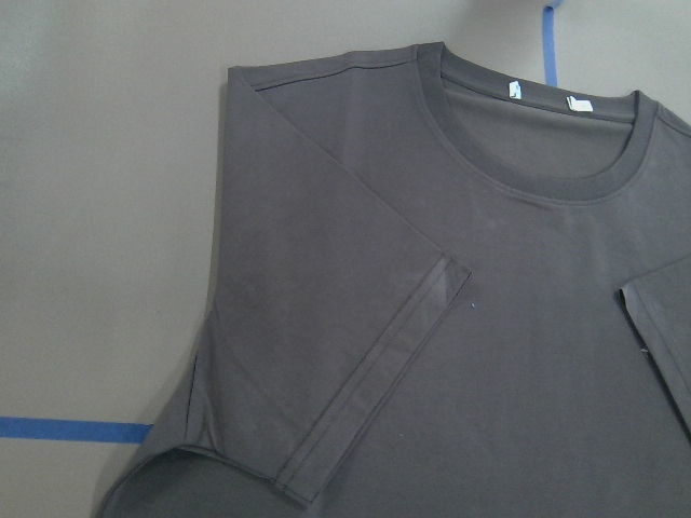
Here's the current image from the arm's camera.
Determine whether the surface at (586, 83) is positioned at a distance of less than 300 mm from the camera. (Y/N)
N
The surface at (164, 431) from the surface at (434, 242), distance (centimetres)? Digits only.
19.8
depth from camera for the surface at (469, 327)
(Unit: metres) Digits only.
0.321
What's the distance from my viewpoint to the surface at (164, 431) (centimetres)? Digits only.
26.8
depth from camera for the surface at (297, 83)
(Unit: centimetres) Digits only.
34.9
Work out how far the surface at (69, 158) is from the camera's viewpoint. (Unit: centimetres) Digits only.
30.3
